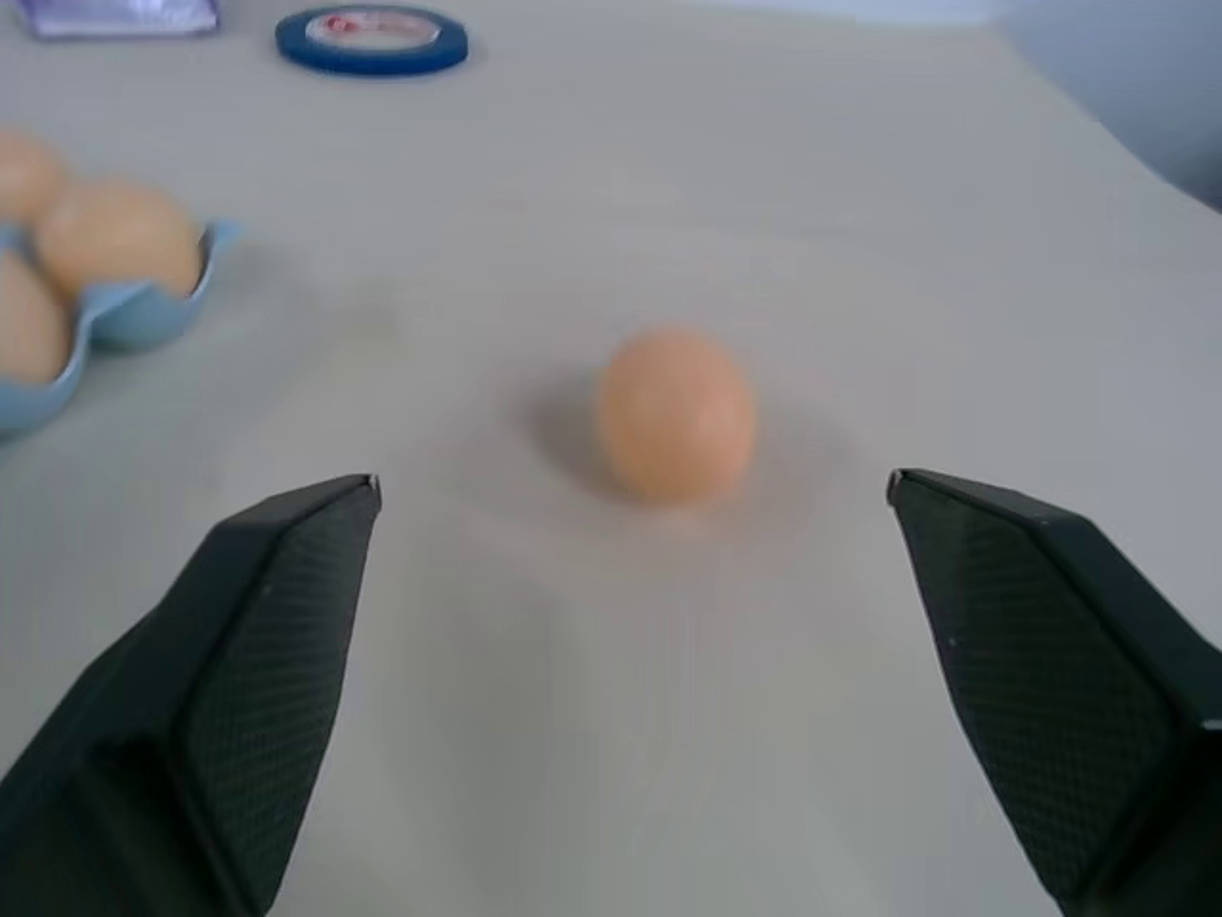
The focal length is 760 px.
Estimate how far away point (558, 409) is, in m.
0.217
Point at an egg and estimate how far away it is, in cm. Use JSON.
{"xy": [676, 402], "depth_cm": 17.5}
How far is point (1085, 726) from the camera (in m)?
0.066
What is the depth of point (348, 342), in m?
0.235
